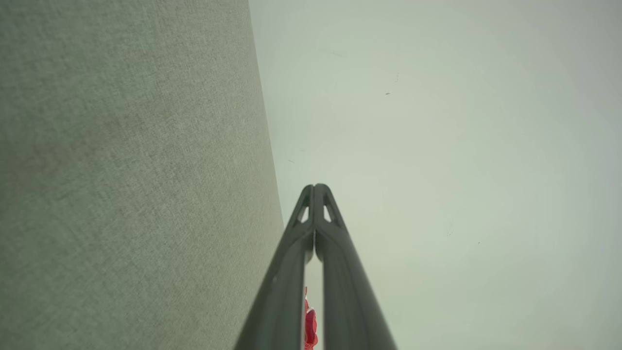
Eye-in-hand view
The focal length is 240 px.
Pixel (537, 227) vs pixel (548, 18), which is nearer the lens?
pixel (548, 18)
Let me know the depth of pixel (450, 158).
approximately 43.7 cm
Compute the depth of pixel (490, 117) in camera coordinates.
approximately 40.3 cm
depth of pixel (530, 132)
approximately 41.3 cm
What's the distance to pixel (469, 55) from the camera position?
approximately 38.1 cm
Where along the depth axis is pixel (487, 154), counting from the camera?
approximately 42.6 cm
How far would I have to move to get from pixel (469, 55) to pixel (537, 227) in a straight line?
approximately 36.4 cm
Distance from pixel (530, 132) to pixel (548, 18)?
approximately 19.2 cm
